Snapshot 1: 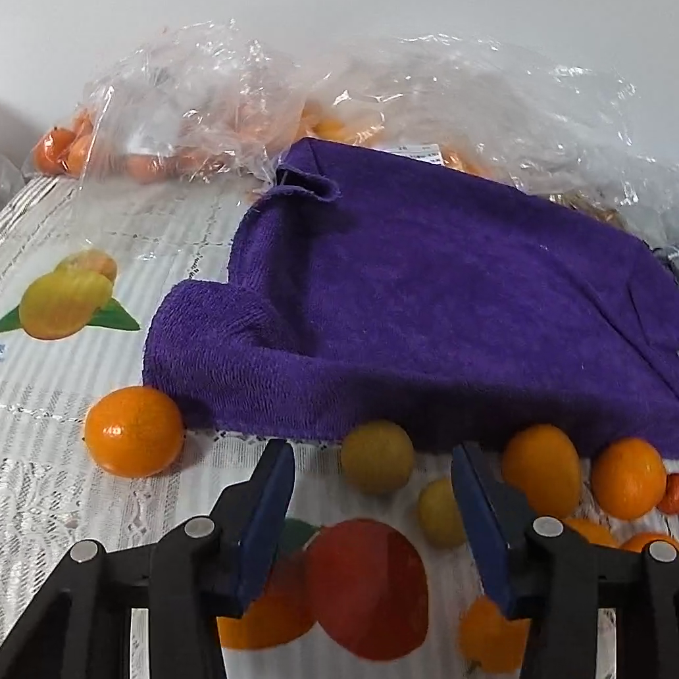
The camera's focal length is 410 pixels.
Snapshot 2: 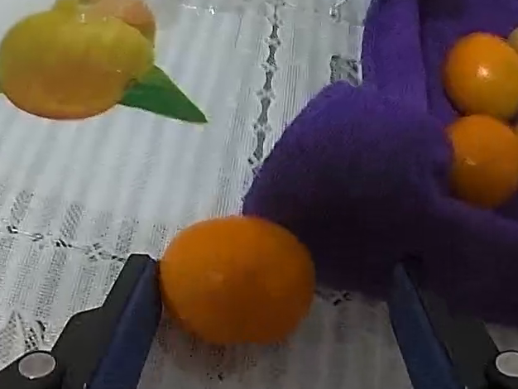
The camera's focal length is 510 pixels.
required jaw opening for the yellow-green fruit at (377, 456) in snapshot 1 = 1 inch.
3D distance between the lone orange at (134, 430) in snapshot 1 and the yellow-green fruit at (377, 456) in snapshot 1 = 3 inches.
